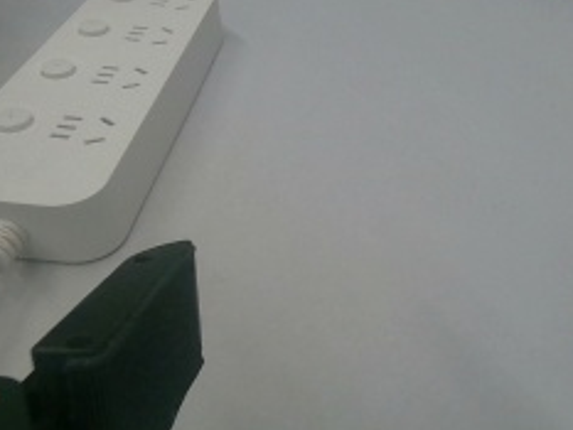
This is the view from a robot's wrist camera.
Which one is more in the foreground, the spot at (434,271) or the spot at (340,362)?
=> spot at (340,362)
How distant is the strip near (75,116) from the spot at (33,156) (cm)?
=> 2.9
Seen from the camera, which is farther off, the spot at (82,67) or the spot at (33,156)?
=> spot at (82,67)
which one closer to camera, the spot at (298,89) or the strip near (75,116)?
=> strip near (75,116)
Distance of the spot at (409,94) relative to the spot at (298,89) (cm)?
=> 6.6
